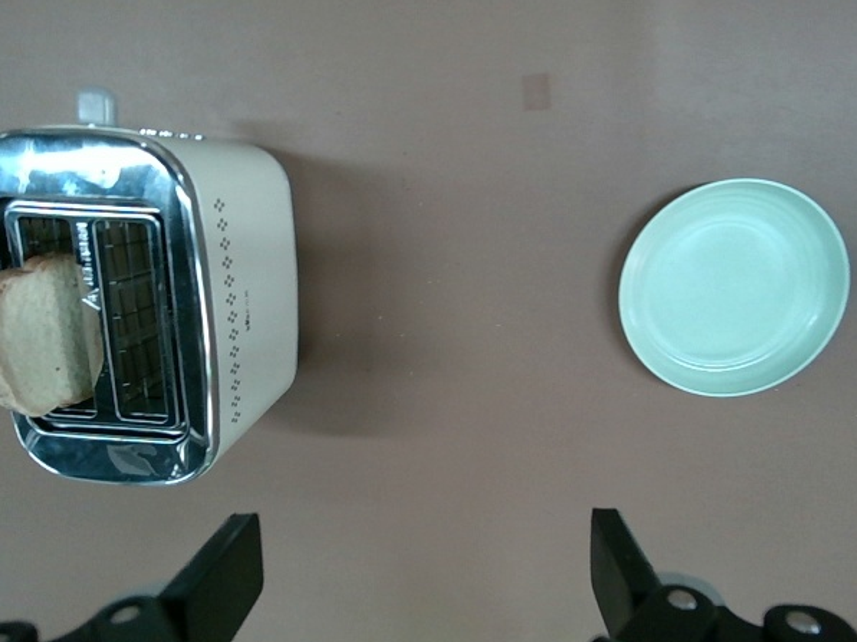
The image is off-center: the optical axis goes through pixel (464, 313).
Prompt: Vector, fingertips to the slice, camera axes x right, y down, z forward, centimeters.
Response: -26.3, -5.0, 19.9

